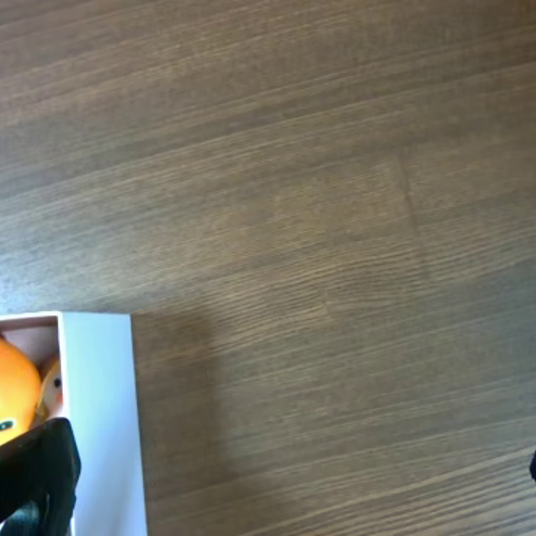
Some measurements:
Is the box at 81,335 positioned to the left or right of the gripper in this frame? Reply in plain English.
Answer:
Relative to the gripper, the box at 81,335 is on the left.
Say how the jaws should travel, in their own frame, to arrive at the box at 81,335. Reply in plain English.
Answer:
The fingertips will meet the box at 81,335 after a gripper-frame move of 13.1 cm left, 7.2 cm down and 15.0 cm forward.
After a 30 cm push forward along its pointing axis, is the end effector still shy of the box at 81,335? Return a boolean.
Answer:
False
